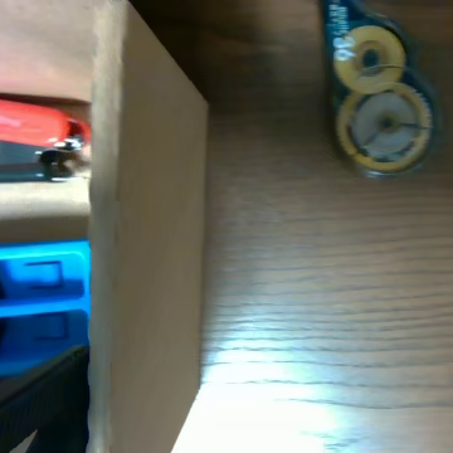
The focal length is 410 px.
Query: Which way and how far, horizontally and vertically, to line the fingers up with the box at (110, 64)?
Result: 1.4in left; 2.6in up.
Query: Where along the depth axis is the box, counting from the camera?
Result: 3.3in.
